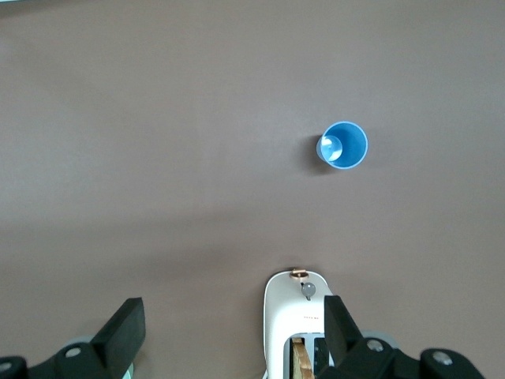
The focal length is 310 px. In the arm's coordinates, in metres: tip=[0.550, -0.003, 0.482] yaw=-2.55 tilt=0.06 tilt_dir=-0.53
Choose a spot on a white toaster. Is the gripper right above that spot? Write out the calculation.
White toaster: at (299, 324)
Going straight down, the gripper lands at: (252, 205)
Error right in the image ≈ 0.075 m
Error up in the image ≈ -0.168 m
Image right, in the arm's axes = (cos(yaw), sin(yaw)) = (cos(-2.55), sin(-2.55)) = (-0.830, -0.558)
Image up, in the arm's axes = (-sin(yaw), cos(yaw)) = (0.558, -0.830)
Move = error right * image right + error up * image up = 0.075 * (-0.830, -0.558) + (-0.168) * (0.558, -0.830) = (-0.156, 0.098) m
New position = tip + move = (0.550, -0.003) + (-0.156, 0.098) = (0.394, 0.095) m
Distance to move = sqrt((-0.156)^2 + 0.098^2) = 0.184 m
Lined up (within 0.02 m)? 0.184 >= 0.02, so no
